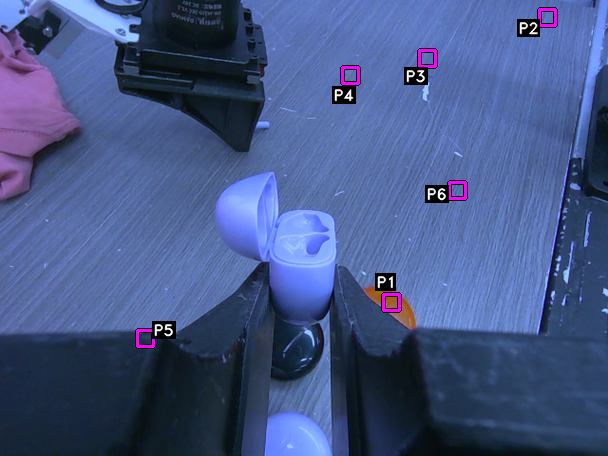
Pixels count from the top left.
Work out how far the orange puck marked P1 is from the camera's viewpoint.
Roughly 9.7 in from the viewpoint.
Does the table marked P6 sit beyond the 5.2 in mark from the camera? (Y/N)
Y.
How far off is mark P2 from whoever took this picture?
Close to 18.9 in.
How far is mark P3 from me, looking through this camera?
Close to 16.8 in.
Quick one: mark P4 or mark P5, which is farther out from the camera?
mark P4
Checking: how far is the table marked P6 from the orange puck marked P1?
About 5.4 in.
